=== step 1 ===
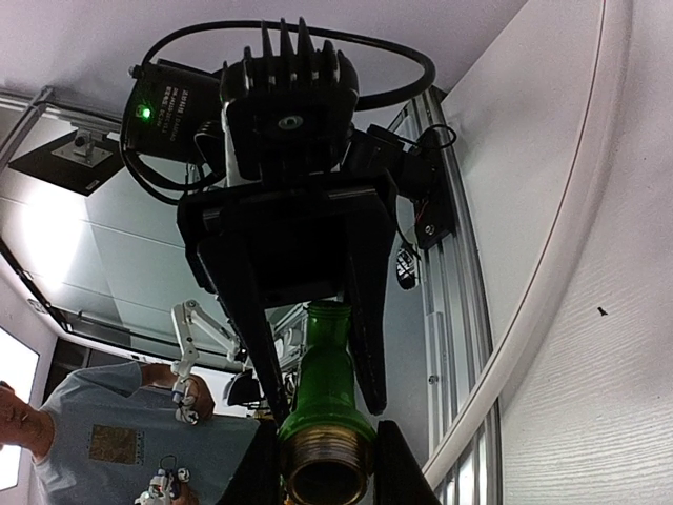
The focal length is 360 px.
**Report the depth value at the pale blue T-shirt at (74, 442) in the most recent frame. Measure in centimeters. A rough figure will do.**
roughly 70 cm

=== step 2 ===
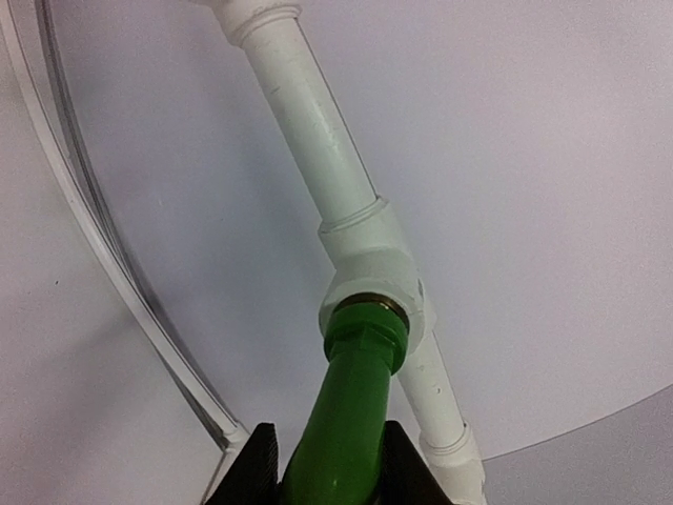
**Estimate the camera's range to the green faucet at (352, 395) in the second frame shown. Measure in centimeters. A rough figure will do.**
roughly 9 cm

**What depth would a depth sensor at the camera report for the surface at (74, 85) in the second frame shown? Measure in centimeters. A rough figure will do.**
roughly 45 cm

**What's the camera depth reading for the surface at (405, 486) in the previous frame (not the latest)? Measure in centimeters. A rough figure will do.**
roughly 6 cm

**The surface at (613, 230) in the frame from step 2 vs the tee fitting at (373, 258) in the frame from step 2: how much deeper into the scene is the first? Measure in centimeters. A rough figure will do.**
roughly 21 cm

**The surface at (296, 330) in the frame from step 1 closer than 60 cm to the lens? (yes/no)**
no

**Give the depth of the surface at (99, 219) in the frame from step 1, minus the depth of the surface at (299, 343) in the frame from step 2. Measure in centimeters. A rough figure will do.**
114 cm

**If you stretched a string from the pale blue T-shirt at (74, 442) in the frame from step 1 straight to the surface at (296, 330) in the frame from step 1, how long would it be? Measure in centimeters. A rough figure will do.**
roughly 69 cm

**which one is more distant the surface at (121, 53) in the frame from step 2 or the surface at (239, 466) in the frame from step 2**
the surface at (121, 53) in the frame from step 2

